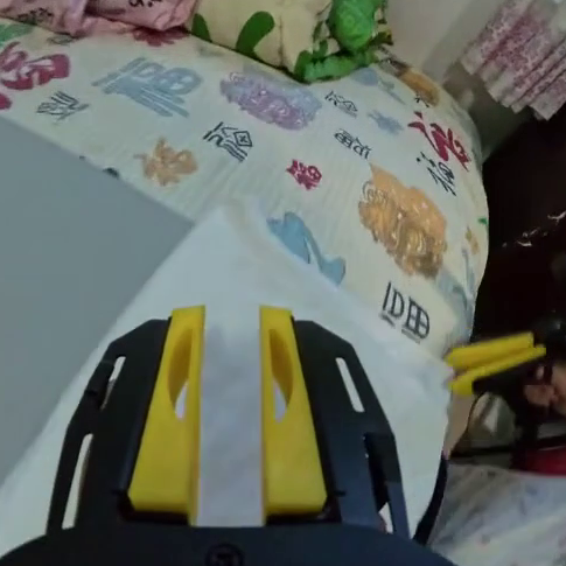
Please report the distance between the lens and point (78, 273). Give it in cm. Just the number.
26.1
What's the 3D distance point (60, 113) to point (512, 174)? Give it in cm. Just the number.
112.1
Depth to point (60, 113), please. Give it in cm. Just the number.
33.7
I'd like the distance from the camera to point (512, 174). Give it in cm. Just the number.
84.6
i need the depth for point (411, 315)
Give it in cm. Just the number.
41.9
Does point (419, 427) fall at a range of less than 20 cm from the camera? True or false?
false
